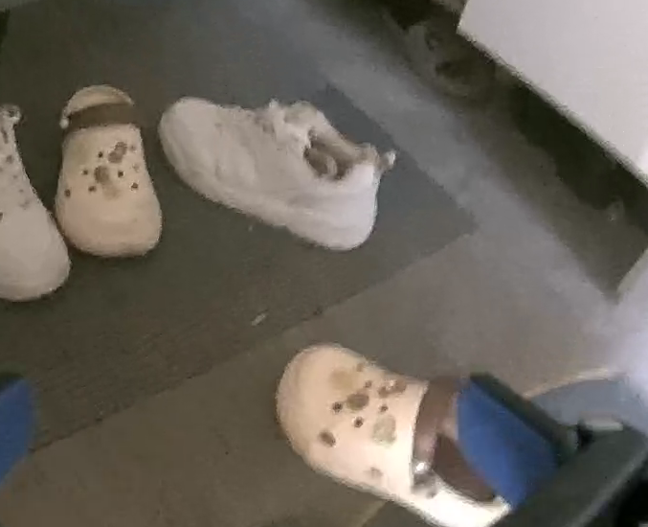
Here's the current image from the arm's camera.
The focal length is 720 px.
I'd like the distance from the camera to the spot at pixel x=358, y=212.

79.0 cm

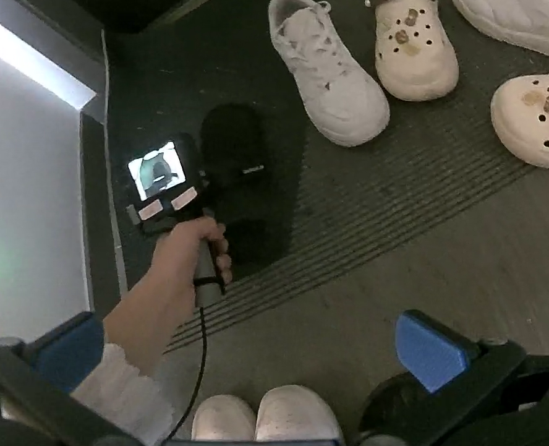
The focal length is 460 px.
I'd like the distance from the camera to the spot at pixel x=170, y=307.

42.2 cm

